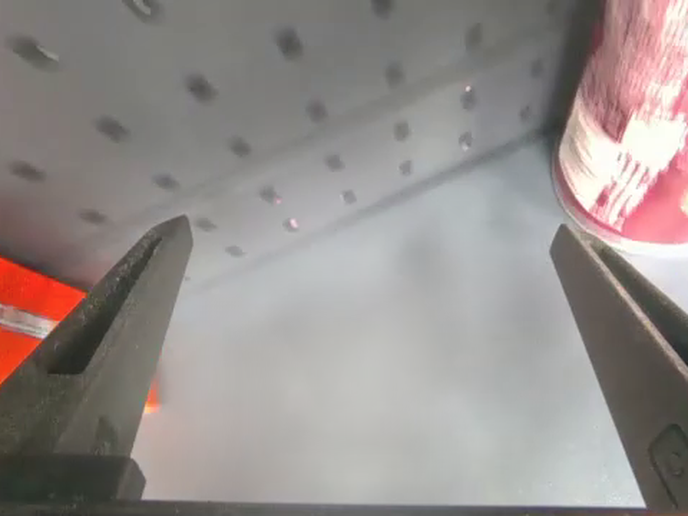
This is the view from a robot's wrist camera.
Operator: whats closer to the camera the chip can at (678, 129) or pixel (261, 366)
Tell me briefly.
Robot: Looks like the chip can at (678, 129).
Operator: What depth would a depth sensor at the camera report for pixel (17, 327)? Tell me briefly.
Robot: Around 12.3 cm.
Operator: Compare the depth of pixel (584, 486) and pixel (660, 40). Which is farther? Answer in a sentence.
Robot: Pixel (584, 486) is further away.
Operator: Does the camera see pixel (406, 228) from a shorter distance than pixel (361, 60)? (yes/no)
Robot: no
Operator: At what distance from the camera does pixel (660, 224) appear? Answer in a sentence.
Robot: Pixel (660, 224) sits about 15.3 cm away.
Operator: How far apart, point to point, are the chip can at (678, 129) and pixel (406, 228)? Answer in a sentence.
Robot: It comes to 9.2 cm.
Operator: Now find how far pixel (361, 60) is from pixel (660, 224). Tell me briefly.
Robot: Roughly 10.9 cm in a straight line.
